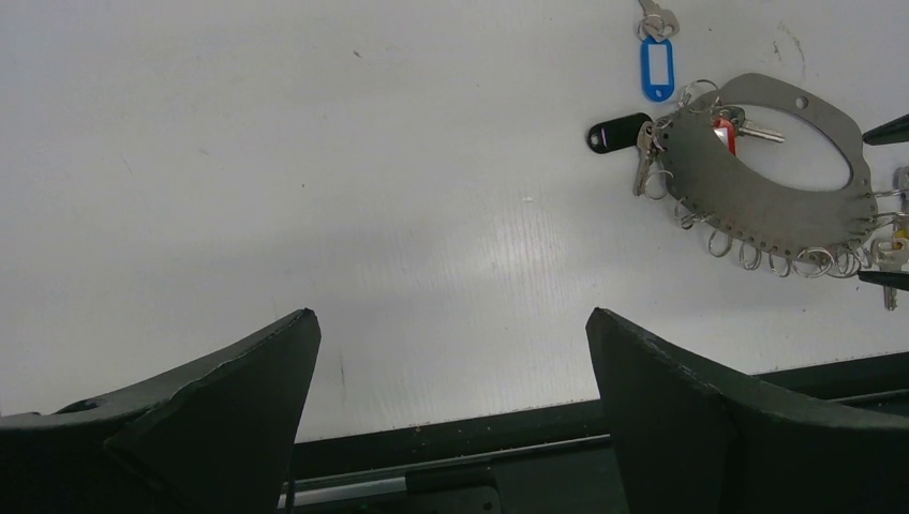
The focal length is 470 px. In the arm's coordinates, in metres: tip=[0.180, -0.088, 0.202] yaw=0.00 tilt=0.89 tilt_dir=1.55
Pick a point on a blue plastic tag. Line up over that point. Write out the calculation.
Blue plastic tag: pixel (657, 66)
Where the gripper would land: (455, 290)
Offset right in the image ~ 0.146 m
Offset up in the image ~ 0.162 m
Image right, in the arm's axes = (cos(yaw), sin(yaw)) = (cos(0.00), sin(0.00)) = (1.000, 0.000)
Image up, in the arm's axes = (-sin(yaw), cos(yaw)) = (0.000, 1.000)
Move = offset right * image right + offset up * image up = 0.146 * (1.000, 0.000) + 0.162 * (0.000, 1.000) = (0.146, 0.162) m
New position = tip + move = (0.180, -0.088) + (0.146, 0.162) = (0.326, 0.074) m
Length of the move = sqrt(0.146**2 + 0.162**2) = 0.218 m
Lined up already (within 0.02 m)? 0.218 >= 0.02, so no
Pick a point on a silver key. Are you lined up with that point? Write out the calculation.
Silver key: pixel (645, 134)
Where the gripper would land: (455, 290)
Offset right in the image ~ 0.136 m
Offset up in the image ~ 0.112 m
Image right, in the arm's axes = (cos(yaw), sin(yaw)) = (cos(0.00), sin(0.00)) = (1.000, 0.000)
Image up, in the arm's axes = (-sin(yaw), cos(yaw)) = (0.000, 1.000)
Move = offset right * image right + offset up * image up = 0.136 * (1.000, 0.000) + 0.112 * (0.000, 1.000) = (0.136, 0.112) m
New position = tip + move = (0.180, -0.088) + (0.136, 0.112) = (0.316, 0.024) m
Length of the move = sqrt(0.136**2 + 0.112**2) = 0.176 m
Lined up (within 0.02 m)? 0.176 >= 0.02, so no
